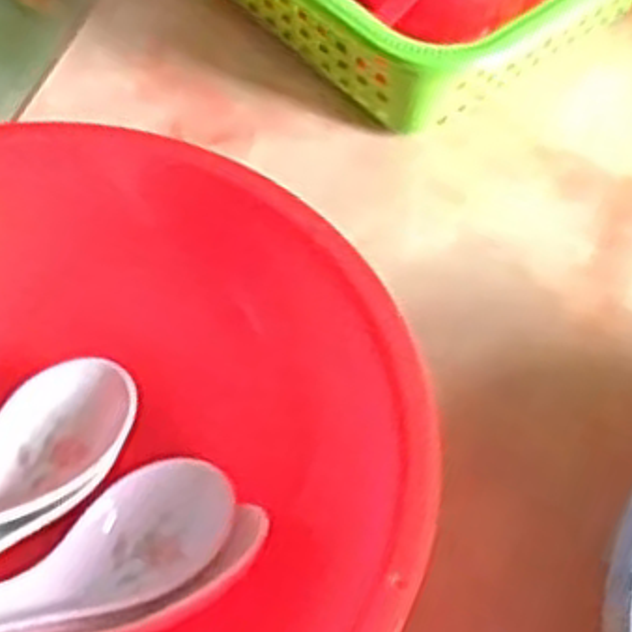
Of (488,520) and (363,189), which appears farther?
(363,189)

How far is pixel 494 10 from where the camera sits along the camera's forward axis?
1.751 feet

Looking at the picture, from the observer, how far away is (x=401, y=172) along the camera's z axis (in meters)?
0.556

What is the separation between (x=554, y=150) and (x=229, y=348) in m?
0.218

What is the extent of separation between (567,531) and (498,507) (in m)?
0.026

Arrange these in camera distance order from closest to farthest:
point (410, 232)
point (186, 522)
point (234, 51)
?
point (186, 522) < point (410, 232) < point (234, 51)

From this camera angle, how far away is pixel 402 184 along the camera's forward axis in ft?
1.812

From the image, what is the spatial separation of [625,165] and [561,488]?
177mm

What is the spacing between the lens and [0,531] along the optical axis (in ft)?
1.336

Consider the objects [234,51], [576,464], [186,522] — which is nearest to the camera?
[186,522]

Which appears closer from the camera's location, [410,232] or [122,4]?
[410,232]

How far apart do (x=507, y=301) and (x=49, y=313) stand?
0.635ft

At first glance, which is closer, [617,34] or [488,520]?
[488,520]

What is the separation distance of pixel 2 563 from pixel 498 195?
0.275 metres

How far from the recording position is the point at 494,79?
22.83 inches

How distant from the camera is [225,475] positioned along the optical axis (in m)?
0.432

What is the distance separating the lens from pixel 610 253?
21.29 inches

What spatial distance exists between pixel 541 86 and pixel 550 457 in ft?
0.642

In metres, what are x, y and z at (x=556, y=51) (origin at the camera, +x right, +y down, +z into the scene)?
(0.119, -0.131, 0.601)

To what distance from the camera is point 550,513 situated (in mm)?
472

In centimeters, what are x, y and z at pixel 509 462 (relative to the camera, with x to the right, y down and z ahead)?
(7.4, 5.6, 48.2)

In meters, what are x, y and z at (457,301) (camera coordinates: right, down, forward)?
(0.059, -0.006, 0.517)

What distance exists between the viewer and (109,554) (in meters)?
0.423
